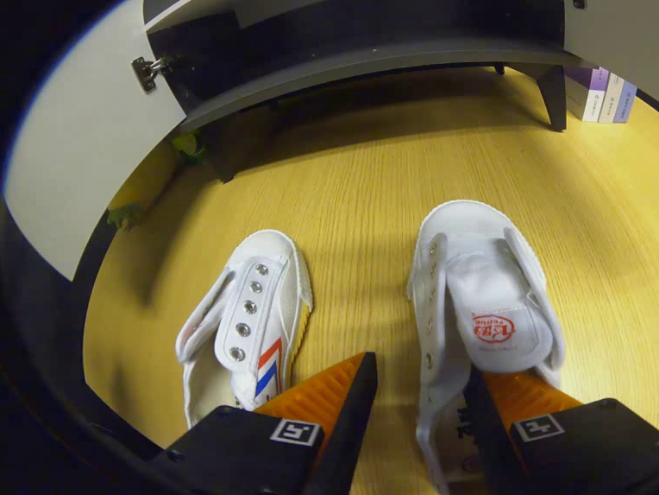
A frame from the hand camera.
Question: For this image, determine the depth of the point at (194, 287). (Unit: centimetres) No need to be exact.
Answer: 29 centimetres.

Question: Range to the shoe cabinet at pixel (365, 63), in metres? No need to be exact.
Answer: 0.20 metres.

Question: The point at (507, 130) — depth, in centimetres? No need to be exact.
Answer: 26 centimetres.

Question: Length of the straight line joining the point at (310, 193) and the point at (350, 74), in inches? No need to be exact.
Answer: 6 inches.

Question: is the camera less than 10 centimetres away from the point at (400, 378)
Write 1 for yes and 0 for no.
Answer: 0

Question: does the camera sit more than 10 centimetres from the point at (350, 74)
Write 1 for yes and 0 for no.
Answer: 1

